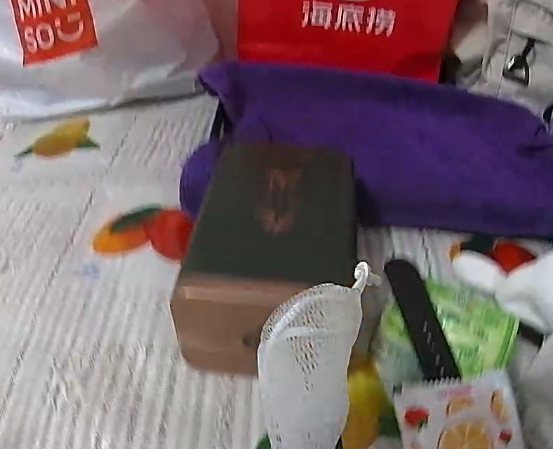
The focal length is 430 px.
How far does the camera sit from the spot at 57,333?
That's 8.8 inches.
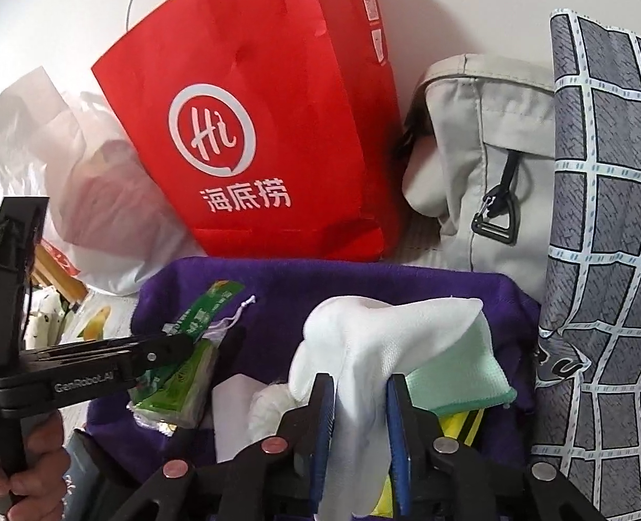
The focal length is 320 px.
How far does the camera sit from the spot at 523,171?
That's 6.6 inches.
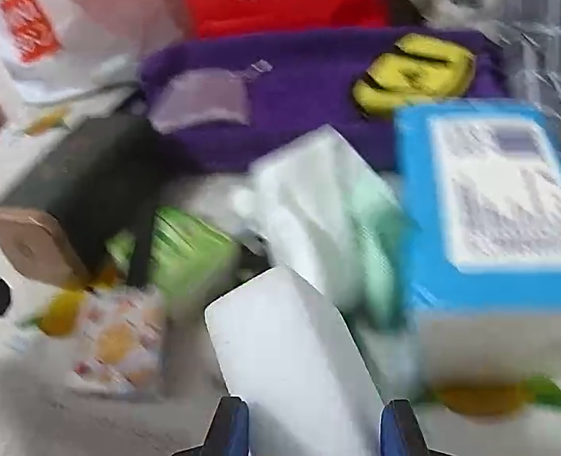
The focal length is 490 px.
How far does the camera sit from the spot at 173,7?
That's 22.5 inches.
